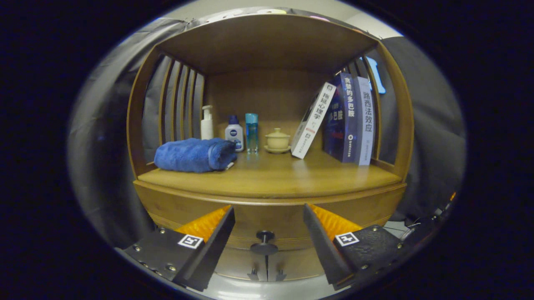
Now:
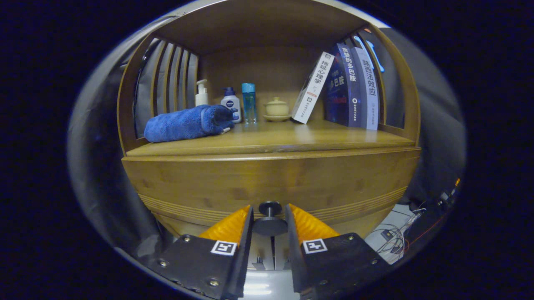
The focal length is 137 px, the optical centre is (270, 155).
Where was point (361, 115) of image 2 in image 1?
[355, 152]
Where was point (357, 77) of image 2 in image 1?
[355, 112]
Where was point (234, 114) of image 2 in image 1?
[237, 144]
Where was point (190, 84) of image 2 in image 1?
[196, 106]
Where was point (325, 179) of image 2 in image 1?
hidden
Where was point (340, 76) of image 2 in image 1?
[339, 110]
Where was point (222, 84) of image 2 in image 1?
[227, 109]
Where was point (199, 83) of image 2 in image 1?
[205, 108]
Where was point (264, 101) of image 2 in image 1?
[266, 130]
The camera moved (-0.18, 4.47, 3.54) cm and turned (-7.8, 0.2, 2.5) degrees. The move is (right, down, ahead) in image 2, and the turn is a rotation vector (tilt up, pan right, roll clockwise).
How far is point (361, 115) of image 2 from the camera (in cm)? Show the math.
Match in image 1: (355, 152)
Lens distortion: too large to triangulate
Depth: about 25.0 cm
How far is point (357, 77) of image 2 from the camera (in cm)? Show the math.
Match in image 1: (355, 112)
Lens distortion: too large to triangulate
Depth: about 21.4 cm
